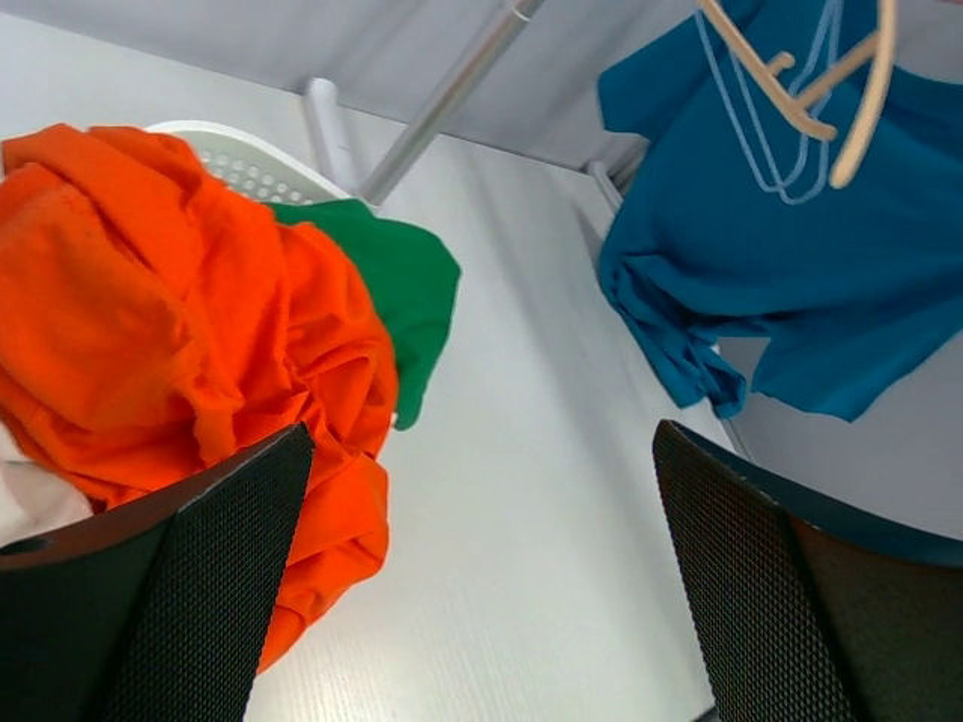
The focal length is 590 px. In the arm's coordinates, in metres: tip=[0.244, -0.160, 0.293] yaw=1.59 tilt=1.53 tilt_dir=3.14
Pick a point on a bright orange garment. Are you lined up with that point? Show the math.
Bright orange garment: pixel (178, 327)
Going straight down, the gripper lands at: (223, 644)
Error right in the image: about -0.077 m
Error up in the image: about 0.084 m
Image right, in the arm's axes = (cos(yaw), sin(yaw)) = (cos(1.59), sin(1.59)) = (-0.019, 1.000)
Image up, in the arm's axes = (-sin(yaw), cos(yaw)) = (-1.000, -0.019)
Move = error right * image right + error up * image up = -0.077 * (-0.019, 1.000) + 0.084 * (-1.000, -0.019) = (-0.083, -0.079) m
New position = tip + move = (0.244, -0.160) + (-0.083, -0.079) = (0.161, -0.239) m
Length of the move = sqrt((-0.083)^2 + (-0.079)^2) = 0.115 m
Lined up (within 0.02 m)? 0.115 >= 0.02, so no
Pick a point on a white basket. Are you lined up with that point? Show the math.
White basket: pixel (249, 164)
Going straight down, the gripper lands at: (223, 644)
Error right in the image: about -0.079 m, ignoring height (the point only appears right of the landing spot because of the viewpoint)
Error up in the image: about 0.321 m
Image right, in the arm's axes = (cos(yaw), sin(yaw)) = (cos(1.59), sin(1.59)) = (-0.019, 1.000)
Image up, in the arm's axes = (-sin(yaw), cos(yaw)) = (-1.000, -0.019)
Move = error right * image right + error up * image up = -0.079 * (-0.019, 1.000) + 0.321 * (-1.000, -0.019) = (-0.319, -0.085) m
New position = tip + move = (0.244, -0.160) + (-0.319, -0.085) = (-0.075, -0.245) m
Length of the move = sqrt((-0.319)^2 + (-0.085)^2) = 0.330 m
Lined up (within 0.02 m)? 0.330 >= 0.02, so no
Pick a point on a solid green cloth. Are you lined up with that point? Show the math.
Solid green cloth: pixel (410, 271)
Going straight down, the gripper lands at: (223, 644)
Error right in the image: about 0.048 m
Error up in the image: about 0.239 m
Image right, in the arm's axes = (cos(yaw), sin(yaw)) = (cos(1.59), sin(1.59)) = (-0.019, 1.000)
Image up, in the arm's axes = (-sin(yaw), cos(yaw)) = (-1.000, -0.019)
Move = error right * image right + error up * image up = 0.048 * (-0.019, 1.000) + 0.239 * (-1.000, -0.019) = (-0.240, 0.043) m
New position = tip + move = (0.244, -0.160) + (-0.240, 0.043) = (0.004, -0.117) m
Length of the move = sqrt((-0.240)^2 + 0.043^2) = 0.244 m
Lined up (within 0.02 m)? 0.244 >= 0.02, so no
